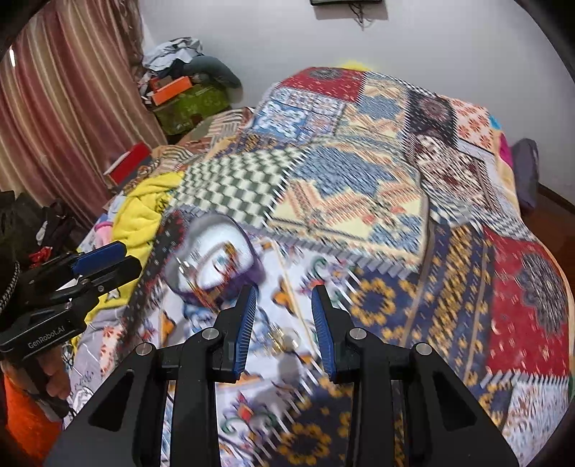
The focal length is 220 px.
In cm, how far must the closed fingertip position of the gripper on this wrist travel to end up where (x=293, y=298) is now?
8.0

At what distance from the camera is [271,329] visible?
0.19m

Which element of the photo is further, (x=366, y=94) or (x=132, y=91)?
(x=132, y=91)

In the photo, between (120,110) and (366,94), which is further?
(120,110)

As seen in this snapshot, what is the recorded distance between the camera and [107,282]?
0.392ft

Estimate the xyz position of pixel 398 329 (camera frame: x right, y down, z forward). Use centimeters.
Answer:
(10.5, 8.2, 16.6)

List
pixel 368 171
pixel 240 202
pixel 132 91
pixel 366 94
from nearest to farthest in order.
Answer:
1. pixel 368 171
2. pixel 240 202
3. pixel 366 94
4. pixel 132 91

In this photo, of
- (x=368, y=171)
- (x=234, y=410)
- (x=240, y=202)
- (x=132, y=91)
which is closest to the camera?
(x=234, y=410)

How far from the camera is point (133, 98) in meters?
1.21

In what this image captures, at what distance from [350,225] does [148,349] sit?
0.20 meters

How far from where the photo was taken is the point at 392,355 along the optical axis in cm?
6.3

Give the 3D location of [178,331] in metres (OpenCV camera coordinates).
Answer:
(-0.104, 0.095, 0.194)

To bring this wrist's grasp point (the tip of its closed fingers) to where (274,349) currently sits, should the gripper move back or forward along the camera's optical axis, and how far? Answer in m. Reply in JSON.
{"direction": "forward", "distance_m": 0.049}

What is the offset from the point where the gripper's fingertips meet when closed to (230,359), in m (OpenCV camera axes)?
(-0.018, 0.005, -0.063)

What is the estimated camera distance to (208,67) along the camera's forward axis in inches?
45.38

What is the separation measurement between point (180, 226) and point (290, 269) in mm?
176

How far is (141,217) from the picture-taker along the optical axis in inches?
17.96

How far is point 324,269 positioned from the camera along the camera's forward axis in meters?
0.21

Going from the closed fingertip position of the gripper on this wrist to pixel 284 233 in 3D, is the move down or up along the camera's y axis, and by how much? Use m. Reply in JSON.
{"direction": "up", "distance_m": 0.041}

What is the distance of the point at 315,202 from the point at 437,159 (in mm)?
371

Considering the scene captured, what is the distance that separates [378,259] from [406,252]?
1.10 inches

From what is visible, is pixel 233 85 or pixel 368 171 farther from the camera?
pixel 233 85

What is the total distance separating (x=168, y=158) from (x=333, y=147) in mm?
777

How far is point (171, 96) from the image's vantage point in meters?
1.15

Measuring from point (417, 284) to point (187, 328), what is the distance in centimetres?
22.6

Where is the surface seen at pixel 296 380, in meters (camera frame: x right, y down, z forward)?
(0.013, 0.120, 0.158)

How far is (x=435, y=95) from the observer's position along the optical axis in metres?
0.46
